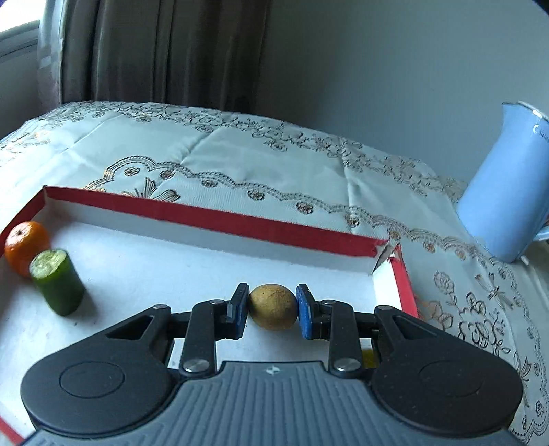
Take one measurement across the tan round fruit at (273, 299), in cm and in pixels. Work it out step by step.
True size ~ 2.4 cm
Endpoints: (273, 283), (273, 330)
Apparent size = 330 - 283 = 47 px
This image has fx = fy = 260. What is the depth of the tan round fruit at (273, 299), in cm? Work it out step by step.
Distance from the camera = focal length * true size / apparent size = 260 * 2.4 / 47 = 13.3 cm
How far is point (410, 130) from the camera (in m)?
0.819
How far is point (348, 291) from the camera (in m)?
0.189
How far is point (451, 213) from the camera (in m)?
0.336
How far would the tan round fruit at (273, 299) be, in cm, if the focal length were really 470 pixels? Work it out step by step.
Distance from the camera = focal length * true size / apparent size = 470 * 2.4 / 47 = 24.0 cm
